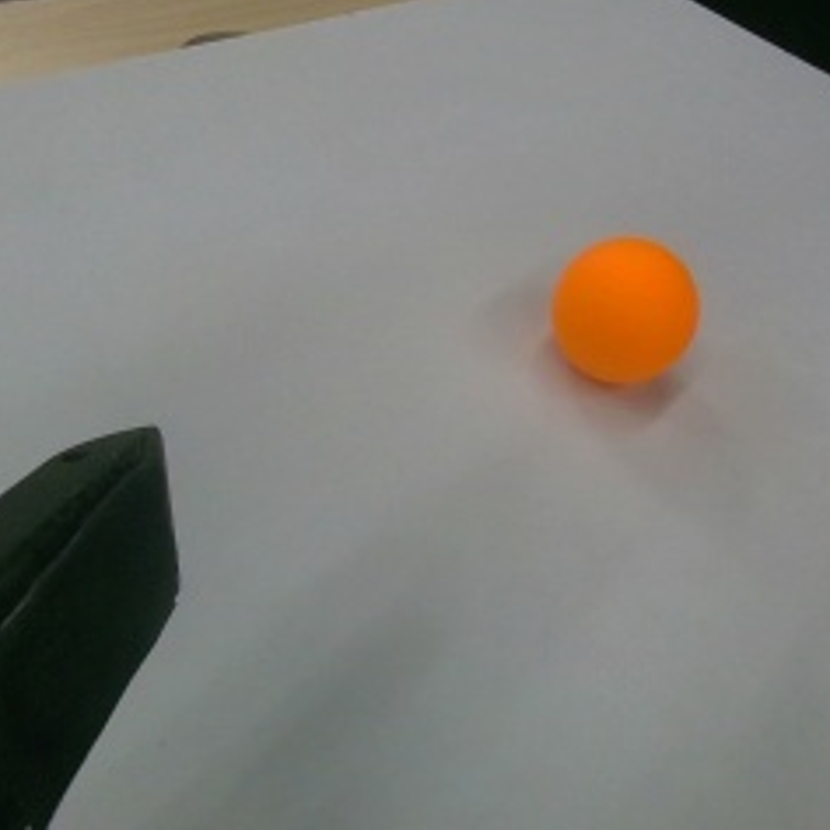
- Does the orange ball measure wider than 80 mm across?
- no
